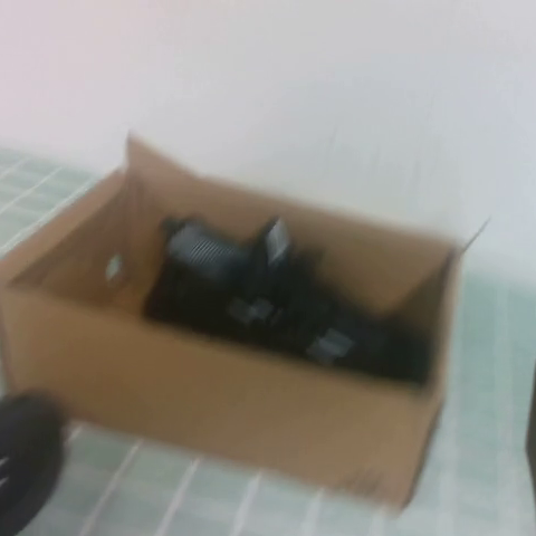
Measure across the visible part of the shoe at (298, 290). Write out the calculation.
True span: about 9.3 cm
Edge pixels: (282, 351), (309, 251)
Span in the image = sqrt((309 - 282)^2 + (351 - 251)^2) = 104 px
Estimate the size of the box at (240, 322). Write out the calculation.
True span: about 32.3 cm
Edge pixels: (14, 250), (443, 387)
Span in the image = sqrt((443 - 14)^2 + (387 - 250)^2) = 450 px
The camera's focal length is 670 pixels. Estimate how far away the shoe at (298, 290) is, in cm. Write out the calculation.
Depth = focal length * true span / span in the image = 670 * 9.3 / 104 = 59.9 cm
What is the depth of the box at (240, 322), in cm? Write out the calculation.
Depth = focal length * true span / span in the image = 670 * 32.3 / 450 = 48.1 cm
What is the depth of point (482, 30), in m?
0.678
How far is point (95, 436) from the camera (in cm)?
51.8
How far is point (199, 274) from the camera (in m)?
0.581
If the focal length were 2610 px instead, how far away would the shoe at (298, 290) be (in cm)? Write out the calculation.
Depth = focal length * true span / span in the image = 2610 * 9.3 / 104 = 233.4 cm
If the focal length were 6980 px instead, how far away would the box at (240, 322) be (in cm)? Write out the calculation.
Depth = focal length * true span / span in the image = 6980 * 32.3 / 450 = 501.0 cm
